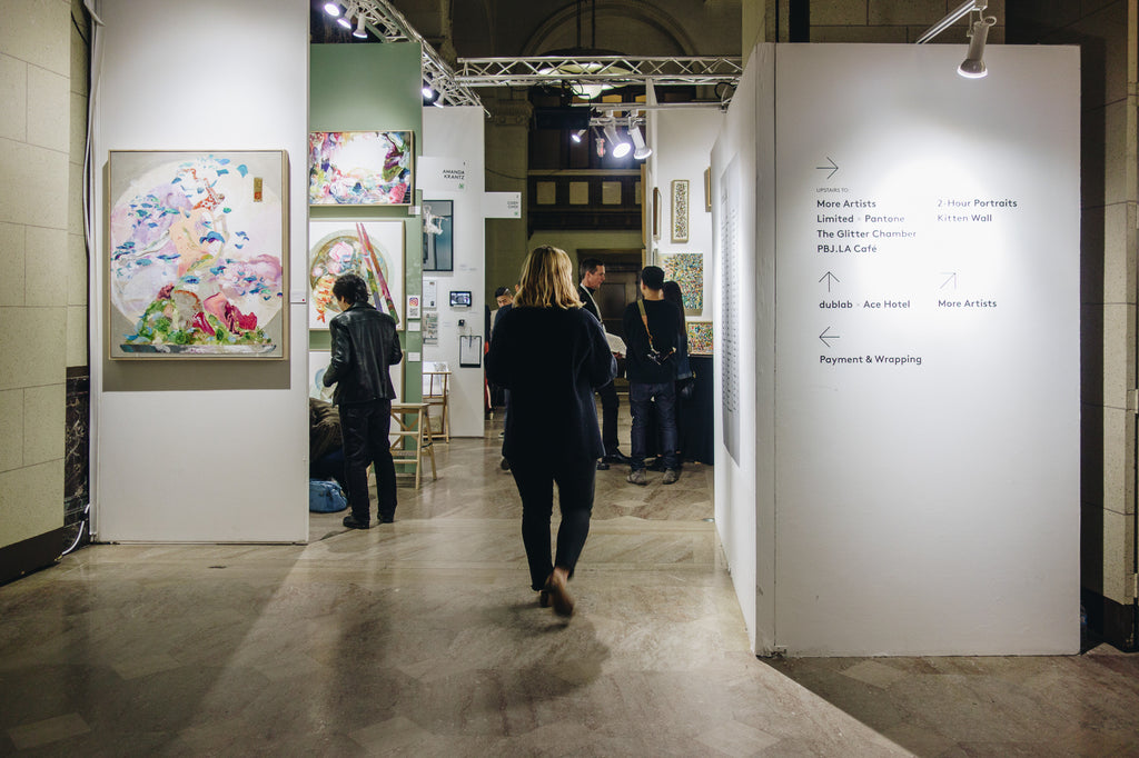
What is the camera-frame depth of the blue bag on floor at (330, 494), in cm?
581.2
